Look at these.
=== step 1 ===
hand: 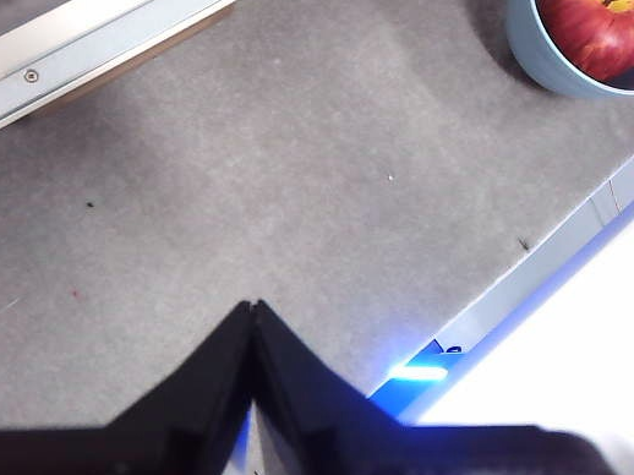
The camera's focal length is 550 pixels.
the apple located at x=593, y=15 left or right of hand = right
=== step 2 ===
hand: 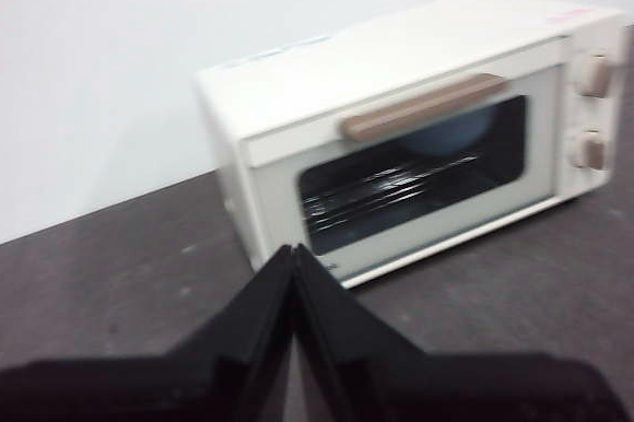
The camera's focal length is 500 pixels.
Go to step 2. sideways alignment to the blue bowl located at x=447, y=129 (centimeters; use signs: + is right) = +13.2
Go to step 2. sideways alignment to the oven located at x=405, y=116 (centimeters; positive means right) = +8.3
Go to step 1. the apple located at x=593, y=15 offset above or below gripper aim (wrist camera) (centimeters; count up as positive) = +6.1
